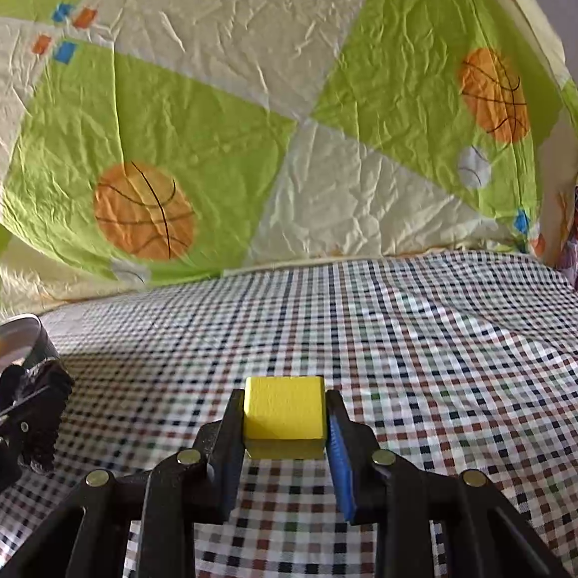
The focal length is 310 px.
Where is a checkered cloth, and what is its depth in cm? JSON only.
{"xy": [472, 359], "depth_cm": 22.7}
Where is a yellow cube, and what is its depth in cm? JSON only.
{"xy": [283, 409], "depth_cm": 10.4}
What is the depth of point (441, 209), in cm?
38.3
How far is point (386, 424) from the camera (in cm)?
19.1
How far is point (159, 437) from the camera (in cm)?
20.8
